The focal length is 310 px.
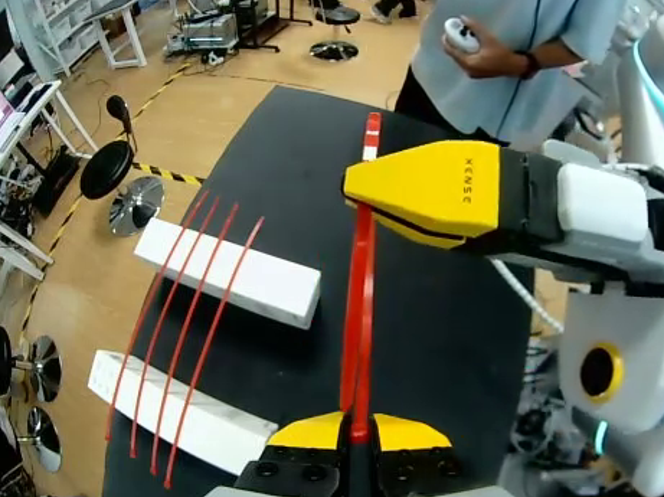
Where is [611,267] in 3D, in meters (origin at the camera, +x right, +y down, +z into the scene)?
(0.104, 0.003, 0.079)

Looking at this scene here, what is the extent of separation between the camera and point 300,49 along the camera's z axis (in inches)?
82.33

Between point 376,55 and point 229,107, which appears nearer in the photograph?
point 229,107

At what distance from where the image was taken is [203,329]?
0.455 meters

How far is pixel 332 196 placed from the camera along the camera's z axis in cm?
56.4

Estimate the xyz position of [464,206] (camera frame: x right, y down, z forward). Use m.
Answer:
(0.036, -0.012, 0.077)

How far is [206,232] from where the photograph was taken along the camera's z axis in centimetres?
52.5

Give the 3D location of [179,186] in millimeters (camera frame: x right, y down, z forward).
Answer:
(-835, -354, 1502)

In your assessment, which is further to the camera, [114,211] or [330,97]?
[114,211]

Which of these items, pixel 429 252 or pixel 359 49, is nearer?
pixel 429 252

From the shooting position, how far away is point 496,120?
0.584 meters

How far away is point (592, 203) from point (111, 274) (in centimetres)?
175.4

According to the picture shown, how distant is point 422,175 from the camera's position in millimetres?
84

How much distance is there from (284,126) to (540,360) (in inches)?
47.66

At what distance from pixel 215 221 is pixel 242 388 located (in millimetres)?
296

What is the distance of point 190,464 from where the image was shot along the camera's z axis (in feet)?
1.180

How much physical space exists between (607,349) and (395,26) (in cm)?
325.0

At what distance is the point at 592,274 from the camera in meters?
0.098

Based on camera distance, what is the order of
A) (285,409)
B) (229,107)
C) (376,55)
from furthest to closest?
(376,55) > (229,107) > (285,409)

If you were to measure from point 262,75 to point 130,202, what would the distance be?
1248 millimetres

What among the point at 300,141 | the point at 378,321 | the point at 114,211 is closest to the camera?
the point at 378,321

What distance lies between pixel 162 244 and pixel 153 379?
19.0cm

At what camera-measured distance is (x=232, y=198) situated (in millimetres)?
556
